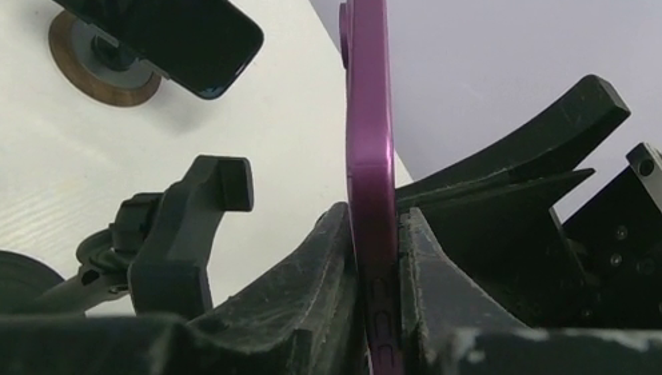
Q1. Find the difference in distance from the camera, pixel [84, 67] versus pixel [386, 216]. (Unit: inches) A rough figure will do. Answer in JSON.
A1. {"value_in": 14}

Q2. Find the depth of pixel [655, 232]. (Unit: inches) A rough figure will do. Answer in JSON.
A2. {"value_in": 7}

Q3. How much is the distance from pixel [386, 216] to pixel [84, 67]? (Unit: inches) A rough figure will do. Answer in JSON.
A3. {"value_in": 17}

Q4. How far does pixel [195, 128] lie from the point of view of this shot? (Unit: inches) A rough figure will do. Answer in JSON.
A4. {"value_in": 21}

Q5. How far from the camera would you say pixel [262, 172] is? (Unit: inches) A rough figure will do. Answer in JSON.
A5. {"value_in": 23}

Q6. How far does pixel [449, 292] lie from the point of view of this shot? (Unit: inches) A rough figure will do. Answer in JSON.
A6. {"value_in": 3}

Q7. What is the depth value of pixel [327, 82]? (Unit: inches) A rough figure will do. Answer in JSON.
A7. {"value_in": 29}

